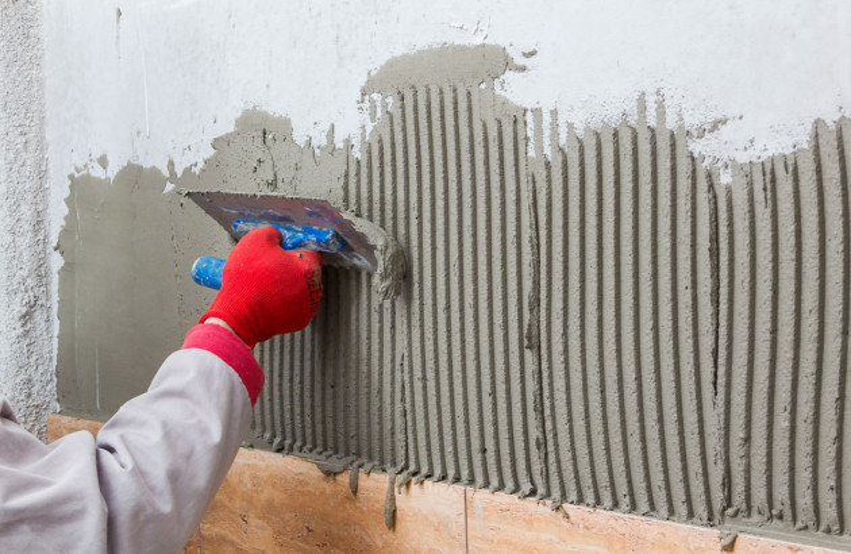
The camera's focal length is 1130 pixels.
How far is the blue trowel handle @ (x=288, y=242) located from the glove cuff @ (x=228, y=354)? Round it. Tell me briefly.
distance from the blue trowel handle @ (x=288, y=242) to the glove cuff @ (x=228, y=354) is roughly 19 cm
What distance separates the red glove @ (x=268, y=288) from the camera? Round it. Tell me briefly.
The red glove @ (x=268, y=288) sits 129 cm from the camera.
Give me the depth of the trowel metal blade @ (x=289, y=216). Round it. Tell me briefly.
The range from the camera to the trowel metal blade @ (x=289, y=216) is 136 cm.
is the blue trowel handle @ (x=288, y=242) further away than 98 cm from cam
Yes
